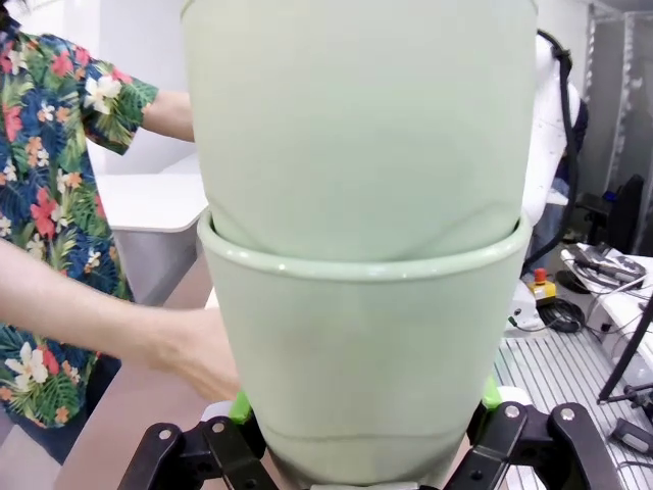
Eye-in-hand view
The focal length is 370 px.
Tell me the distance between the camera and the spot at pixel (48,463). 1.03 m.
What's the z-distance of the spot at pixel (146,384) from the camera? 0.51 m.
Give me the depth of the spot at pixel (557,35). 2.95 m.
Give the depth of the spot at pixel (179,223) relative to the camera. 1.09 m.
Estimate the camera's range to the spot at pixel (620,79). 2.56 m.
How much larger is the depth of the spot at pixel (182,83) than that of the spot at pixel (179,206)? 1.16 m.
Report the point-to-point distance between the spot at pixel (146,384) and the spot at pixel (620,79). 4.28 m.
